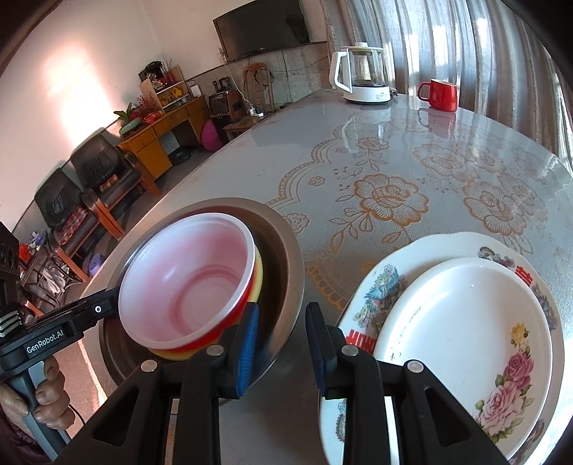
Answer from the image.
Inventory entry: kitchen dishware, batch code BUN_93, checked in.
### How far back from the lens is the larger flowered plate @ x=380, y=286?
4.6 in

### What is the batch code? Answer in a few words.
BUN_93

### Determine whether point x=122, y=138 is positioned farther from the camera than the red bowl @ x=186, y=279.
yep

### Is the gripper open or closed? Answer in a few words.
It is open.

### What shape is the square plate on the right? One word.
Round

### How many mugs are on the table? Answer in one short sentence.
There is one mug on the table.

